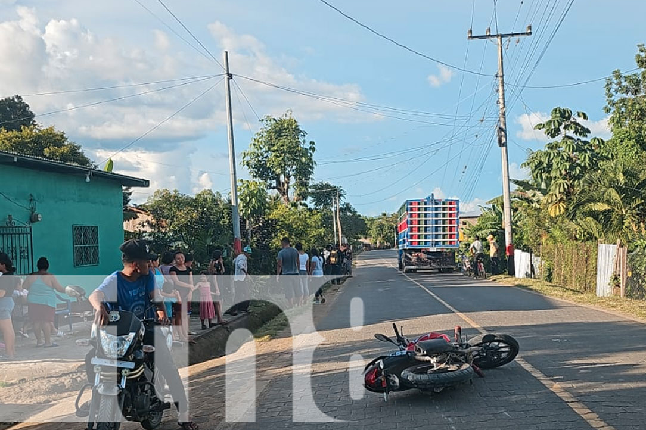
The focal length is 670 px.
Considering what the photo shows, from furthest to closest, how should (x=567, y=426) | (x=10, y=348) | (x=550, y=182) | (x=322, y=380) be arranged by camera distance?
(x=550, y=182)
(x=10, y=348)
(x=322, y=380)
(x=567, y=426)

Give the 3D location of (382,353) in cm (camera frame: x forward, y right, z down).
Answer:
(1012, 91, 211)

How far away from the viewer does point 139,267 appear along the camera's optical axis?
6.06 metres

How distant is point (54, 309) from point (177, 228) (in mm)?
9413

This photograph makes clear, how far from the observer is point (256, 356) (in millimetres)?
11148

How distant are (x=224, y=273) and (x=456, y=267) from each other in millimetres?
22971

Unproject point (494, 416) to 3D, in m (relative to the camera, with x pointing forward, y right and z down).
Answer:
(6.22, 1.63, 1.91)

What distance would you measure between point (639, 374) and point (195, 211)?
1765cm

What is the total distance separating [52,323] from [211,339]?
279cm

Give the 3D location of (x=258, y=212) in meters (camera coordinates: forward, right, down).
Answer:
(28.04, -2.62, -0.07)

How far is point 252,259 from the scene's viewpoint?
2295cm

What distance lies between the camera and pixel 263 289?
20178 mm

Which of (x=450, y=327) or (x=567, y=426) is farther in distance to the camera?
(x=450, y=327)

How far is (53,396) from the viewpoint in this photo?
8.81 metres

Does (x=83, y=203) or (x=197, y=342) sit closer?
(x=197, y=342)

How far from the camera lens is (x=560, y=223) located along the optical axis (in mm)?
24013

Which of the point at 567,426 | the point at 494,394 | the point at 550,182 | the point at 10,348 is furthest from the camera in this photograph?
the point at 550,182

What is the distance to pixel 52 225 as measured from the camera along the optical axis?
1547 cm

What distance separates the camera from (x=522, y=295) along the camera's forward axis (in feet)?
66.1

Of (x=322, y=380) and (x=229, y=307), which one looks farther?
(x=229, y=307)

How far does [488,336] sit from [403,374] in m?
1.72

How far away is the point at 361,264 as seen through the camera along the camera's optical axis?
6129cm

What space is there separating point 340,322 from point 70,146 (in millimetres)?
21574
